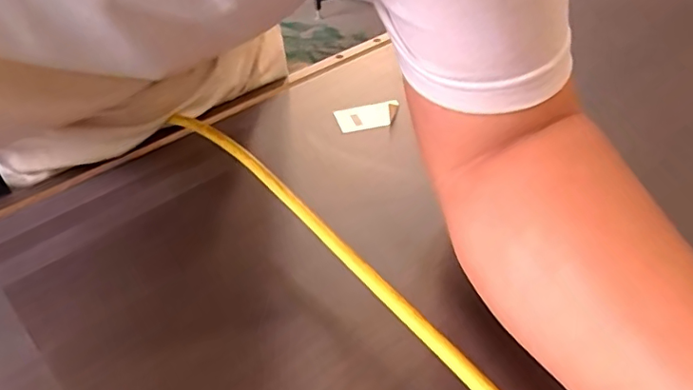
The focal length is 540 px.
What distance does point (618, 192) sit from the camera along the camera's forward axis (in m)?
0.253

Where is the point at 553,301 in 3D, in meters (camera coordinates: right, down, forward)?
(0.087, 0.044, 0.233)

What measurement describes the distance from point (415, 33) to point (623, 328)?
0.152 metres

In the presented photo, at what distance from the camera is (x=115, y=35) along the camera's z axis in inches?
10.47

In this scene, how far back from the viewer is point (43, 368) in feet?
0.945

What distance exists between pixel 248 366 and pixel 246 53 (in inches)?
12.57

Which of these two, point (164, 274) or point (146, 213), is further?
point (146, 213)

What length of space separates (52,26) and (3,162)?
0.203 m

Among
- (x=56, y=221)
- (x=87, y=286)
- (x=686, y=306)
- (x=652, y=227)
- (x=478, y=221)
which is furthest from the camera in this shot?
(x=56, y=221)

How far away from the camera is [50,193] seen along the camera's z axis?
434mm

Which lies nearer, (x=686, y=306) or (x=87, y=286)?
(x=686, y=306)

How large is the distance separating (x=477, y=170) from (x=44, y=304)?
0.855ft

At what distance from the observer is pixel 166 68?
1.016ft

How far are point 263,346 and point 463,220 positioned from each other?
0.401ft

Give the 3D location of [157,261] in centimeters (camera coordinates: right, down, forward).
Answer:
(-12.5, 4.3, 36.7)

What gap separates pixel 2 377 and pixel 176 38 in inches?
7.61

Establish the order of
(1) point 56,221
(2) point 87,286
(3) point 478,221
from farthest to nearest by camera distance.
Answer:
(1) point 56,221
(2) point 87,286
(3) point 478,221

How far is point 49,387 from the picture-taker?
0.278 meters

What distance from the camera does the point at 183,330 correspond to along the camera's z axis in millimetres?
308

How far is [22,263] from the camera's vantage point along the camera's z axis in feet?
1.168

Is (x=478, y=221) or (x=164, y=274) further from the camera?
(x=164, y=274)

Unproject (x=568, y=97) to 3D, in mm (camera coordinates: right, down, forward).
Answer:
(116, -51, 280)

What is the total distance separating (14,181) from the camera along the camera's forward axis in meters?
0.427
